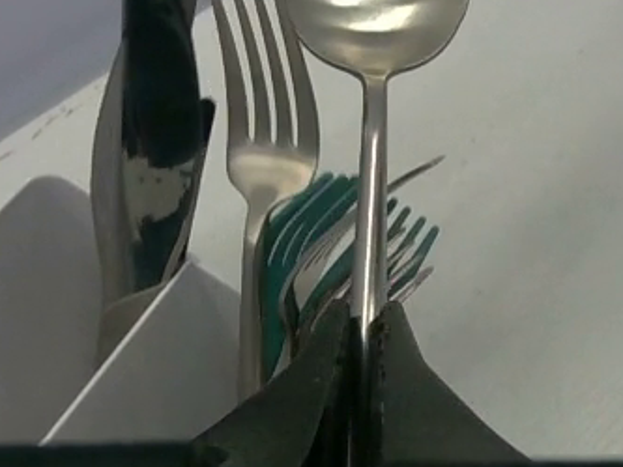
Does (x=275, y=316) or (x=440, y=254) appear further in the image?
(x=440, y=254)

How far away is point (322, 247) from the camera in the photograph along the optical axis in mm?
194

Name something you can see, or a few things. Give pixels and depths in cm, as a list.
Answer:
- white box (150,352): 21.4 cm
- silver fork (264,118): 19.2 cm
- dark-stained knife (152,139): 20.1 cm

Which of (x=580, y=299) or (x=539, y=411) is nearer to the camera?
(x=539, y=411)

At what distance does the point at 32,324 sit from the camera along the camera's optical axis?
226 millimetres

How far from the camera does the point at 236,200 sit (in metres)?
0.386

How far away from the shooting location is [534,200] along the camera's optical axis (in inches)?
13.70

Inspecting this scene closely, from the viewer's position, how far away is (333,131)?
0.404 meters

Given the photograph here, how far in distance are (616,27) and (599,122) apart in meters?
0.081

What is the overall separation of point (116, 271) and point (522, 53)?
0.286 m

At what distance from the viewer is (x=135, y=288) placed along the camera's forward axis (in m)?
0.220

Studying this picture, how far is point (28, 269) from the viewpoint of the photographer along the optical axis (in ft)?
0.736

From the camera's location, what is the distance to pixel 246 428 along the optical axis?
86mm

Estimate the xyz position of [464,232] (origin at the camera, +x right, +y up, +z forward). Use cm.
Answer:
(7.4, 0.0, 34.5)

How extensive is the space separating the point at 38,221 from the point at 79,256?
0.053 ft

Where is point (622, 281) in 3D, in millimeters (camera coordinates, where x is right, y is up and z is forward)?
(139, -21, 312)

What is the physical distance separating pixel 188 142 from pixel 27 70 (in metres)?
0.321

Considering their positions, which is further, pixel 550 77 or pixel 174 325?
pixel 550 77
